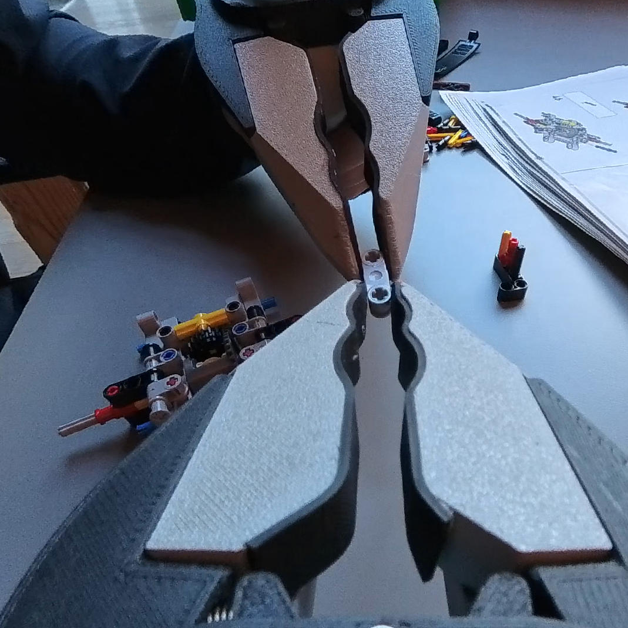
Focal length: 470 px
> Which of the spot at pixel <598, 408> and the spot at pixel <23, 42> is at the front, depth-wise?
the spot at pixel <598, 408>
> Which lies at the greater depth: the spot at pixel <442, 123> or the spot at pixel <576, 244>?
the spot at pixel <442, 123>
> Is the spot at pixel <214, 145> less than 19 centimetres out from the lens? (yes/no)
no
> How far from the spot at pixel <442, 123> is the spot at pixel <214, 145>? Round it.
approx. 18 centimetres
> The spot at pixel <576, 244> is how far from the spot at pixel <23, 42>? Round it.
approx. 37 centimetres
